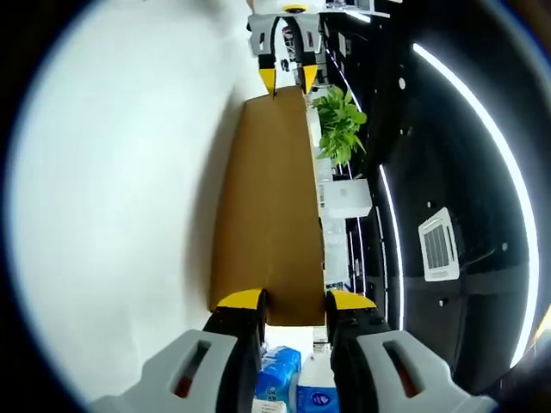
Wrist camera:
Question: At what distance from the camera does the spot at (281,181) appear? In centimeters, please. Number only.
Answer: 15.5

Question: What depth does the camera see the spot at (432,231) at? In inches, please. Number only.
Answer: 80.2

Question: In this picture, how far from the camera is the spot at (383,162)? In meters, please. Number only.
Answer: 3.905

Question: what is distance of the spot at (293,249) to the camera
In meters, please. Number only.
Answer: 0.126

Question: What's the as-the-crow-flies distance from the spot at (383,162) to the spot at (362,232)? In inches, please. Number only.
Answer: 103.4

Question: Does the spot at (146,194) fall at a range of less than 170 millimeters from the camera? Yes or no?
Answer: yes

